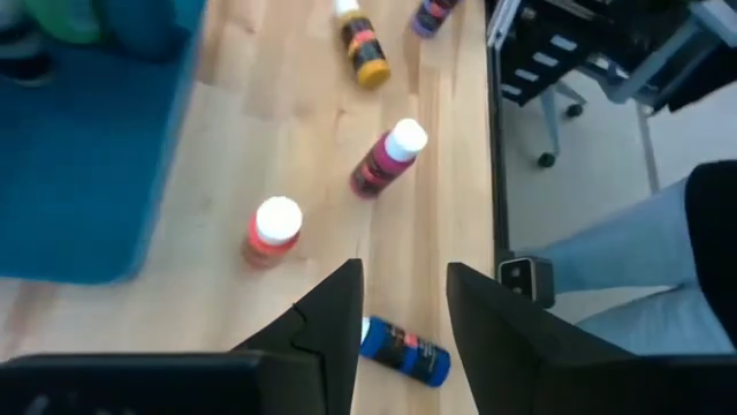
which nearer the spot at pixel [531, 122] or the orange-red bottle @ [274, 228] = the orange-red bottle @ [274, 228]
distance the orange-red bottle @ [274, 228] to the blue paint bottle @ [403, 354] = 137 mm
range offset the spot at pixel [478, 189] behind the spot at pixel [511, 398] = 267 mm
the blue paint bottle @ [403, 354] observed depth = 266 mm
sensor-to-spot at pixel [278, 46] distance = 306 mm
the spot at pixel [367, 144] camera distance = 312 mm
